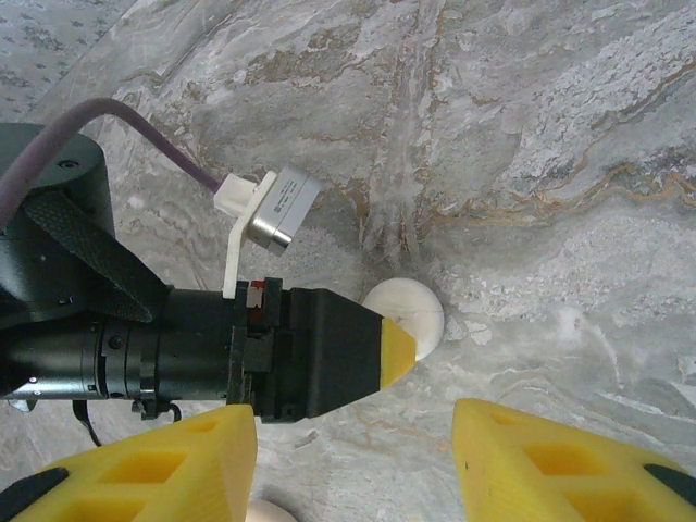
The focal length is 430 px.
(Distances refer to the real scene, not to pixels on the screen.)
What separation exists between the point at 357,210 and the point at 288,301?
115mm

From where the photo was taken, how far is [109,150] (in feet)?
1.676

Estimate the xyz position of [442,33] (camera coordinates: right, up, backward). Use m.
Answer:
(0.059, 0.147, -0.271)

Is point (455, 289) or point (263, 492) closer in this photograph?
point (455, 289)

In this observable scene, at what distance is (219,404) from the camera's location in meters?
0.357

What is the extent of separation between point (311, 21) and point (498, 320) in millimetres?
273

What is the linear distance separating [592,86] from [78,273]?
0.833 ft

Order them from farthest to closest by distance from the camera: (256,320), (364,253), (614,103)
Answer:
(364,253)
(614,103)
(256,320)

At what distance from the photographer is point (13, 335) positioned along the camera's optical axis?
16.7 centimetres

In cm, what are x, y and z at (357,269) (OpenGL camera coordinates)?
(0.5, -0.5, -29.1)

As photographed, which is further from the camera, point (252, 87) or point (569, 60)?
point (252, 87)

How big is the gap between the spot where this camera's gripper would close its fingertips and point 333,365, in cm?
10.4

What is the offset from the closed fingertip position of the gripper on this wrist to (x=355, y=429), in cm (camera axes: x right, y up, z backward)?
(0.3, -7.5, -18.7)

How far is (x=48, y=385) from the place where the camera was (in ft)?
0.561

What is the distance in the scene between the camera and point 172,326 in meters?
0.180

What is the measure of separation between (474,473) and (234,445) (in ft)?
0.149

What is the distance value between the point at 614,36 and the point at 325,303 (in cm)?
20.0

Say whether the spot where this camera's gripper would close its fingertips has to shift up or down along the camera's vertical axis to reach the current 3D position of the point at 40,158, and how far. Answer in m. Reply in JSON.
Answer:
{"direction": "up", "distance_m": 0.067}

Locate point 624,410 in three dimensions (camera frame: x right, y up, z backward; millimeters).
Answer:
(130, -70, -198)

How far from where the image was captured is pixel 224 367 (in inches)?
7.14

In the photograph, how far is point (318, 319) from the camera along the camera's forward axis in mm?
196

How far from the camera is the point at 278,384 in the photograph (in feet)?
0.633

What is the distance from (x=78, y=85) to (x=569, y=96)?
0.626 m

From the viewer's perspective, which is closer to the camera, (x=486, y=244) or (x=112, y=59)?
(x=486, y=244)

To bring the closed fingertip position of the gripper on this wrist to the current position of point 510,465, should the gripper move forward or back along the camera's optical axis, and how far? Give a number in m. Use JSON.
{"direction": "back", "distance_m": 0.030}

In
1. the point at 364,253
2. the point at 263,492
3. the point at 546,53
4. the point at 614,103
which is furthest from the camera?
the point at 263,492

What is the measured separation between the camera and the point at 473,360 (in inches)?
9.48
